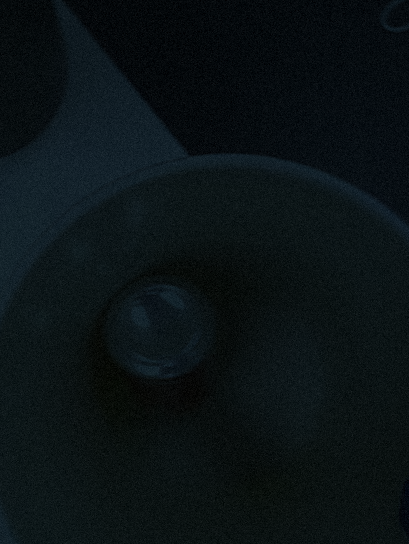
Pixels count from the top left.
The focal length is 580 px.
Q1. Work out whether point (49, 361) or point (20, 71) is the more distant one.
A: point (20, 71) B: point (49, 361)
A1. A

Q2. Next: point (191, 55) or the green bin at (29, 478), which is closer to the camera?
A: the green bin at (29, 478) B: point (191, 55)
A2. A

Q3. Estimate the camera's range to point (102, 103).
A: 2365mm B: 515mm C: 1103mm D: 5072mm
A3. B

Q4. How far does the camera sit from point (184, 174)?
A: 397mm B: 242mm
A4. B

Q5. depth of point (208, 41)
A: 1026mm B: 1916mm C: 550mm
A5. C

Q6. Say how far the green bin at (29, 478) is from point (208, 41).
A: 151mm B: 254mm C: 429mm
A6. C

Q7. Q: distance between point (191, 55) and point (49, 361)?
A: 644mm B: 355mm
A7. B

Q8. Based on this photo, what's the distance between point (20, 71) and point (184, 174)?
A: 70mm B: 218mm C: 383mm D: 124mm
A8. B

